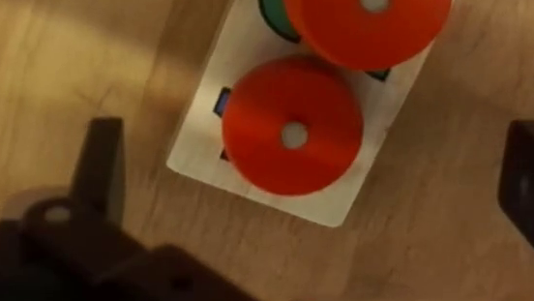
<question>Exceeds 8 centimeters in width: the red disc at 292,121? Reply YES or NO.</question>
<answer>NO.</answer>
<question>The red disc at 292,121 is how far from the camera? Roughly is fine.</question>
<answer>Approximately 18 centimeters.</answer>
